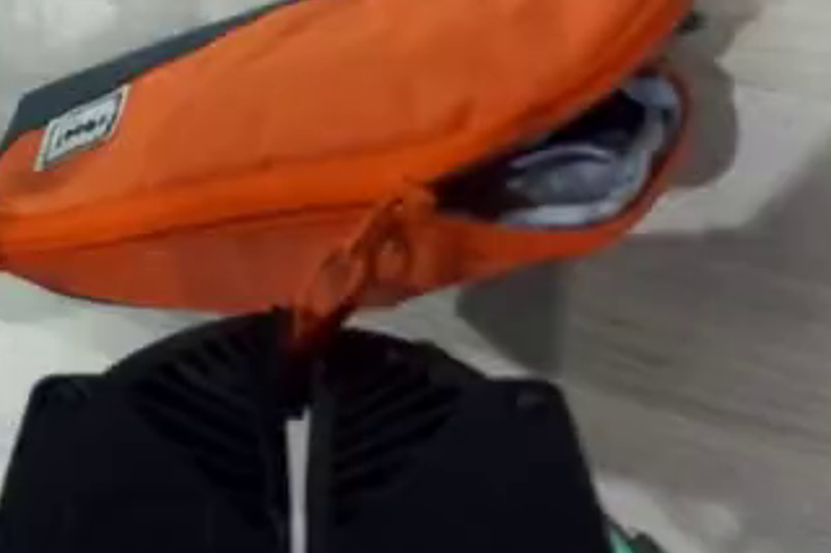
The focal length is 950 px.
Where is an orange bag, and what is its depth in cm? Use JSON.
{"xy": [258, 170], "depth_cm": 22.3}
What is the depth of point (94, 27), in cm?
33.8
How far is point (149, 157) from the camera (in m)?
0.23
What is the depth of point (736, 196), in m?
0.25
